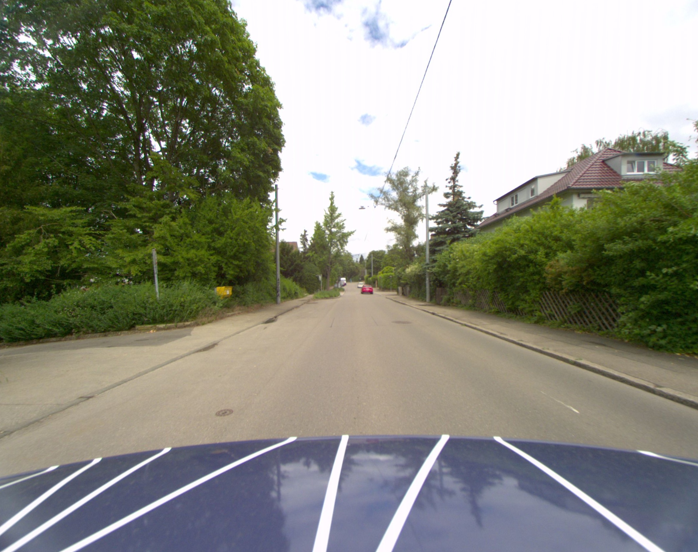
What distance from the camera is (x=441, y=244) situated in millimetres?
23291

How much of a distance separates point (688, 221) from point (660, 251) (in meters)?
0.64

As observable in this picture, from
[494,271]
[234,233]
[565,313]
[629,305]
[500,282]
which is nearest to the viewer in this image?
[629,305]

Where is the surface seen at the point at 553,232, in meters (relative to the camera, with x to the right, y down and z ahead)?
(6.55, -1.38, 9.62)

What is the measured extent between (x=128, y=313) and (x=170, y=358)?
457 centimetres

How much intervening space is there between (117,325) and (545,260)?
47.6 ft

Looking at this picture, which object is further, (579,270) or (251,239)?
(251,239)

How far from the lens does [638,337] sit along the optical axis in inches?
243

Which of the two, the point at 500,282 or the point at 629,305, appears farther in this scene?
the point at 500,282

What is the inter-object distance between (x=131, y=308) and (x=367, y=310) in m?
11.9

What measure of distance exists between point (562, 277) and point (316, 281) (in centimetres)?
4695

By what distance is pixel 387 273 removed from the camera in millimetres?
54068

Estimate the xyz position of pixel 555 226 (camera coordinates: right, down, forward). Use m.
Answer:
(6.86, -1.62, 9.99)

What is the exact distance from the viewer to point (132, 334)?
10.2m

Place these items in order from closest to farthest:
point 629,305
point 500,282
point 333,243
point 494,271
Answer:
point 629,305, point 494,271, point 500,282, point 333,243

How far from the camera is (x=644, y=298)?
6.31 meters

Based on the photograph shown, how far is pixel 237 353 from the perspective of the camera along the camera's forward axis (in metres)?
7.56

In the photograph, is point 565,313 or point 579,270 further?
point 565,313

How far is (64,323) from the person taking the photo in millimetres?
9937

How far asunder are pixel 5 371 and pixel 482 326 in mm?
13260

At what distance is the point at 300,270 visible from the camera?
35.9 meters

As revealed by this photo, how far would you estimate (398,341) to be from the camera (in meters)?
8.50

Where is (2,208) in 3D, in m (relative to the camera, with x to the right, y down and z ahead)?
(-14.87, -2.86, 12.69)
